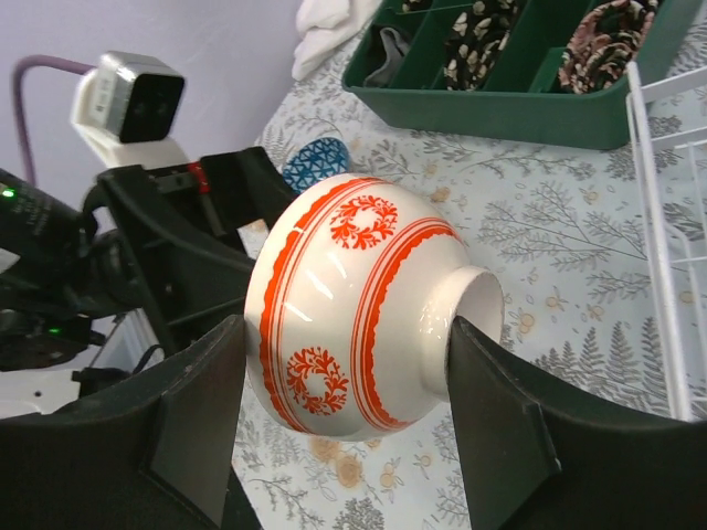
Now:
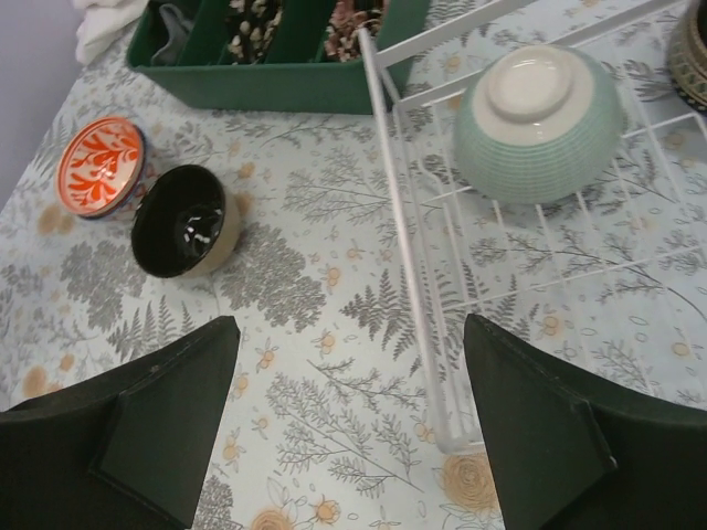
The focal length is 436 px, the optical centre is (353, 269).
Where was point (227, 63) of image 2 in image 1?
[441, 88]
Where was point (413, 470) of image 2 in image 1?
out of view
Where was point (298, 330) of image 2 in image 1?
hidden
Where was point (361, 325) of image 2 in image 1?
hidden
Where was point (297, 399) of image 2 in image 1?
hidden
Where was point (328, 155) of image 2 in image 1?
[536, 189]
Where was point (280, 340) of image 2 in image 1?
hidden
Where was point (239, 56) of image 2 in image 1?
[453, 80]
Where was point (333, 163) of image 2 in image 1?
[540, 199]
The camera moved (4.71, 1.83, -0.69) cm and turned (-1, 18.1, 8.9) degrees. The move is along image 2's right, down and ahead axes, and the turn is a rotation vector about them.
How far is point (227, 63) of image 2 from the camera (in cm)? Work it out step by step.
Match in image 1: (441, 88)
Lens distortion: small
Without the rotation = (441, 88) rotated by (1, -18.1, -8.9) degrees = (273, 79)
Shift in x = 273 - 227 = 46 px
Pixels from centre = 273 - 353 = -80 px
Depth = (focal length * move right - pixels from centre * move ahead) / shift = (436 * 4.71 - (-80) * (-0.69)) / 46 = (2053.56 - 55.2) / 46 = 1998.36 / 46 = 43.4 cm
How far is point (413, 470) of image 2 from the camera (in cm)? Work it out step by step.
Match in image 1: out of view, so can't triangulate
Estimated depth ~ 32.0 cm
